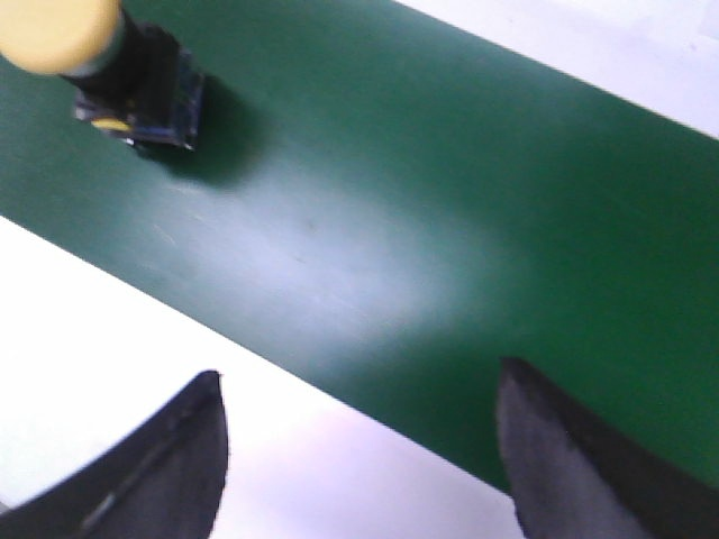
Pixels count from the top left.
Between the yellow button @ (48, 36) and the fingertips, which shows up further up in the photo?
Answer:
the yellow button @ (48, 36)
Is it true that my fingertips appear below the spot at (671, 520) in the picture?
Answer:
no
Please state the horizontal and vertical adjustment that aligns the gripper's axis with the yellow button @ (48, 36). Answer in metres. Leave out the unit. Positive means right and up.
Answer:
-0.083, 0.074
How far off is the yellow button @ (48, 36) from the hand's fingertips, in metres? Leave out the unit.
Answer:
0.127
